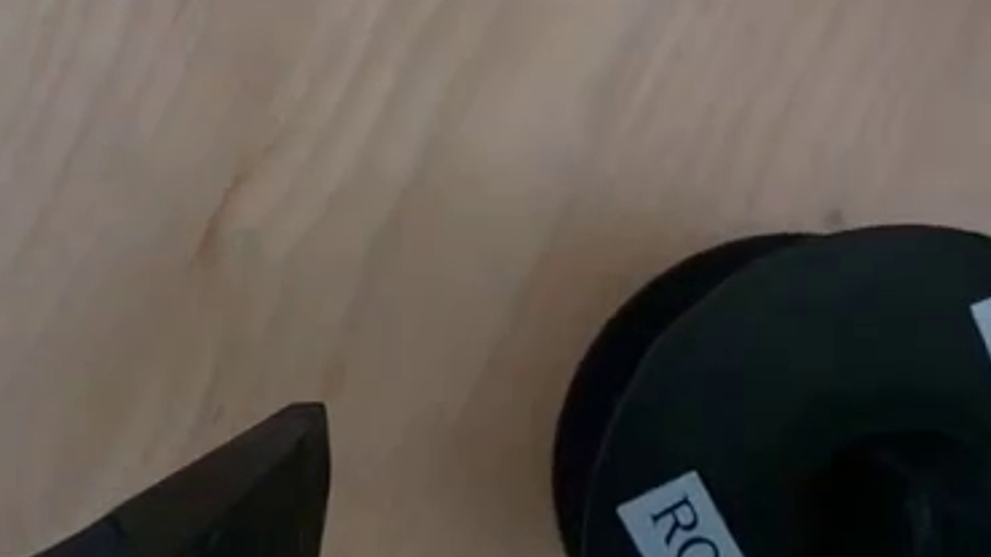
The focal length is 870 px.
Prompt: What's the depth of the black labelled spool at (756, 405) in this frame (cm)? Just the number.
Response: 8.9

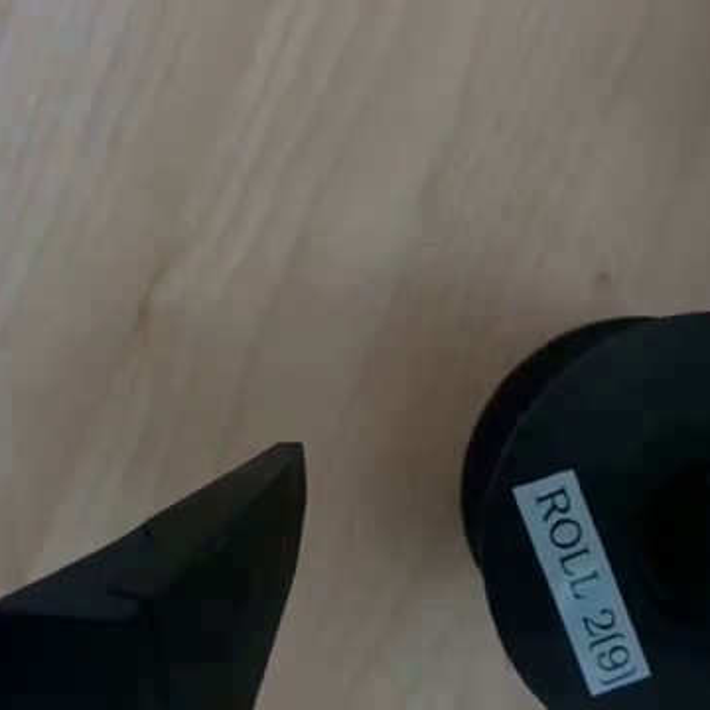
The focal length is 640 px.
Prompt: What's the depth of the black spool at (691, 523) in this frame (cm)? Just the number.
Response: 9.1

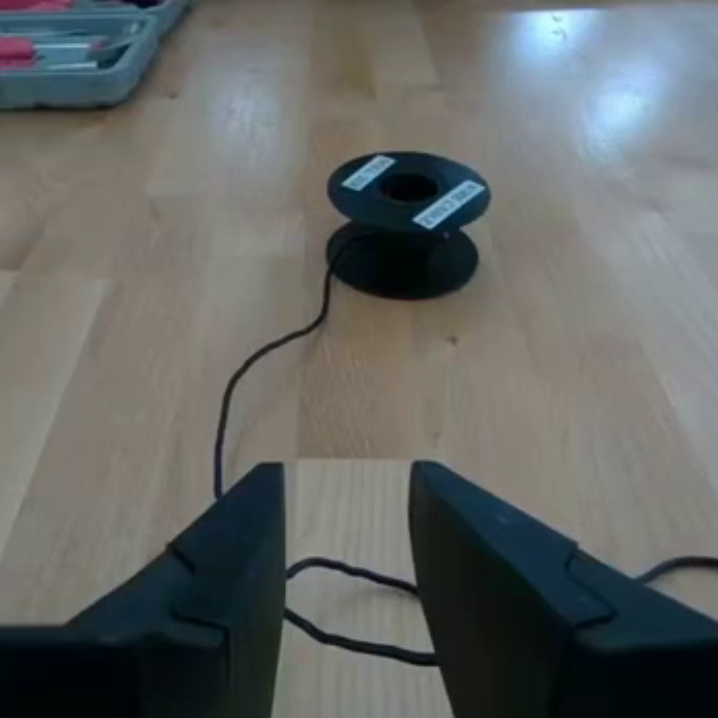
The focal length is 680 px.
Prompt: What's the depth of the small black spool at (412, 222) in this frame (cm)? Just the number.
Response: 26.5

